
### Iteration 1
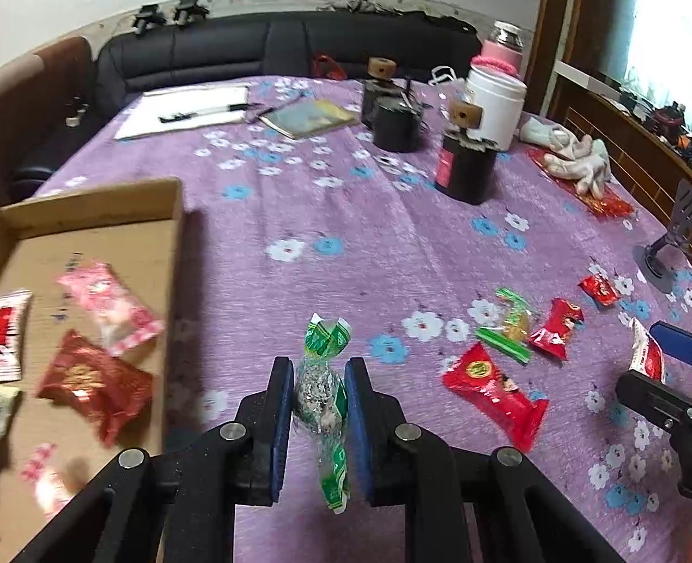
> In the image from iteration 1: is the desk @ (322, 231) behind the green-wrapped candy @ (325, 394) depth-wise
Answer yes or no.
yes

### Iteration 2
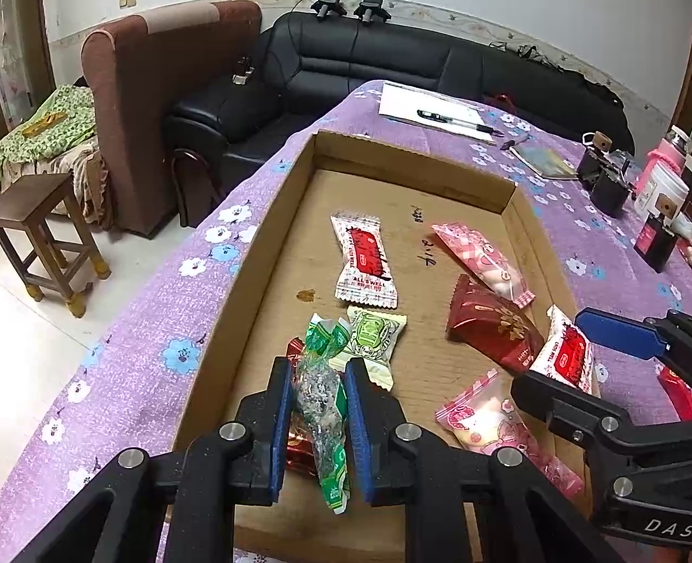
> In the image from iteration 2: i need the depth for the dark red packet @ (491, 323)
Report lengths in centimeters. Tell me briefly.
Close to 18.2 centimeters.
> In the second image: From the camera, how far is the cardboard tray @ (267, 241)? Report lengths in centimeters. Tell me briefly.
Approximately 20.0 centimeters.
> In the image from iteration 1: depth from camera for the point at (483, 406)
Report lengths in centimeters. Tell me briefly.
About 17.2 centimeters from the camera.
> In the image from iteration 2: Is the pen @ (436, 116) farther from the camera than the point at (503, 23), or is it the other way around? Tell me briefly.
Looks like the point at (503, 23).
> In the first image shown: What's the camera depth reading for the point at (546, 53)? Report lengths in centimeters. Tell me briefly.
I'd estimate 110.7 centimeters.
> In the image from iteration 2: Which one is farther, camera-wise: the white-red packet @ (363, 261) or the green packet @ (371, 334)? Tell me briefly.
The white-red packet, by depth.
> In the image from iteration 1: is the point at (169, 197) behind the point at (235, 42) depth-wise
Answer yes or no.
no
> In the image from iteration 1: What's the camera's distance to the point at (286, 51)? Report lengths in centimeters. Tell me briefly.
Looks like 109.0 centimeters.
